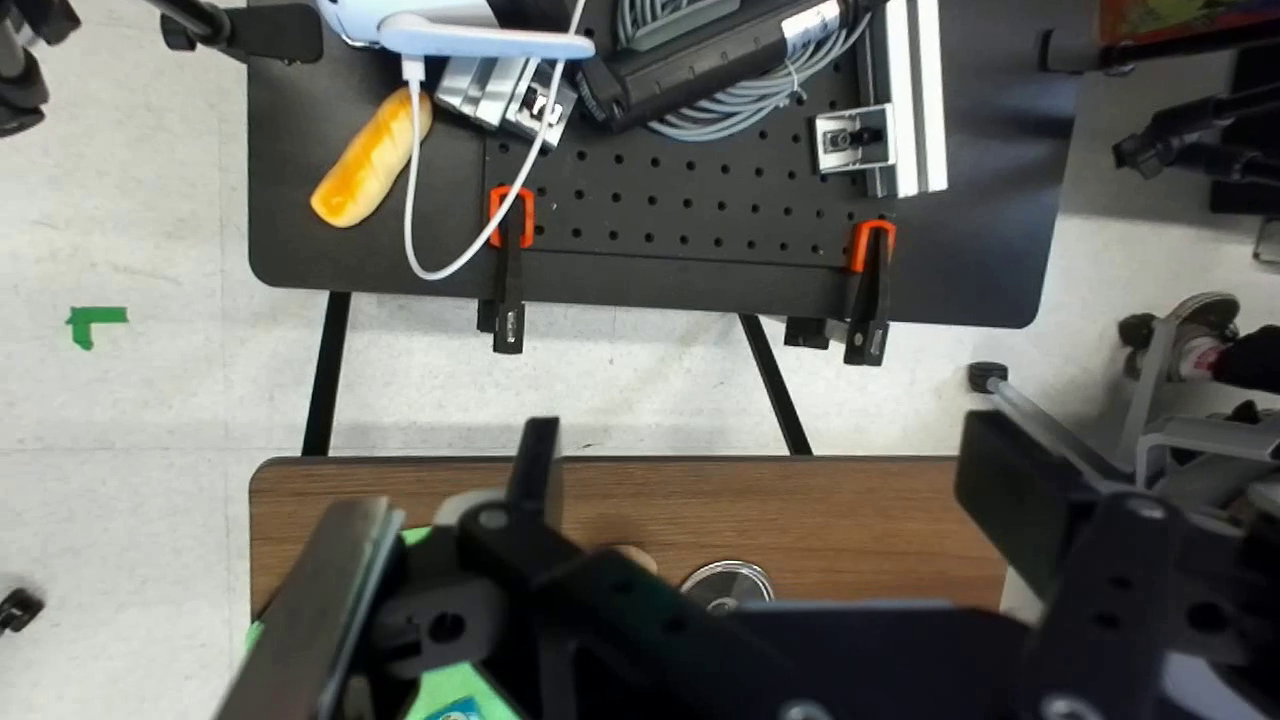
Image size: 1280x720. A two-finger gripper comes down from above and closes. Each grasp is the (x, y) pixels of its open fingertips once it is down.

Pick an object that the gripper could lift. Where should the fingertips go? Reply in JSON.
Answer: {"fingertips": [[832, 306], [895, 312]]}

